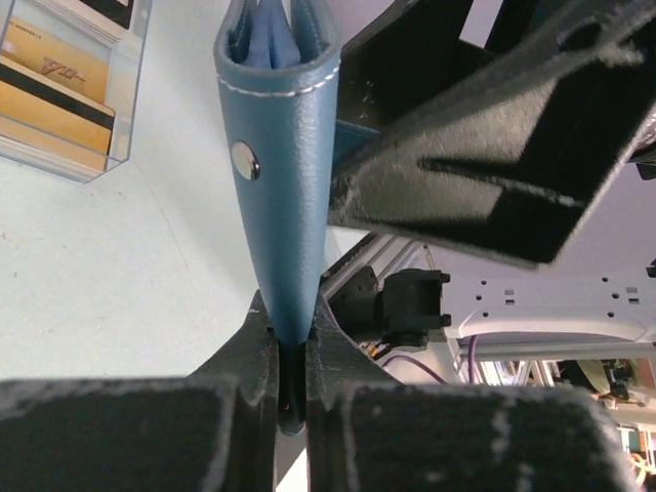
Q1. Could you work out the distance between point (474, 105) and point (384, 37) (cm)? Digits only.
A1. 7.4

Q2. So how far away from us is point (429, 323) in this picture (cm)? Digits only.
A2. 47.5

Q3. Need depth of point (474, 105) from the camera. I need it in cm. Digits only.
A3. 11.7

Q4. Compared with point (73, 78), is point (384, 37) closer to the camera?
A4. yes

